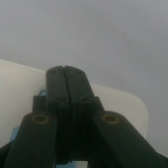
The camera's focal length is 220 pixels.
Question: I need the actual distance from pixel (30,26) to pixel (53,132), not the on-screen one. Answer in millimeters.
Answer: 104 millimeters

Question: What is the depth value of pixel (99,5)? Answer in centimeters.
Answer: I'd estimate 16.4 centimeters.

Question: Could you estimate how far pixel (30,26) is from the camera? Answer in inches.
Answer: Its depth is about 5.8 inches.

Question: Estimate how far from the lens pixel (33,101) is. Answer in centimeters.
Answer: It's about 10.2 centimeters away.

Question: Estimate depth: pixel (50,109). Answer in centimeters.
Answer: I'd say 7.7 centimeters.

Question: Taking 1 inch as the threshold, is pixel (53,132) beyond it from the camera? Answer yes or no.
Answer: Yes

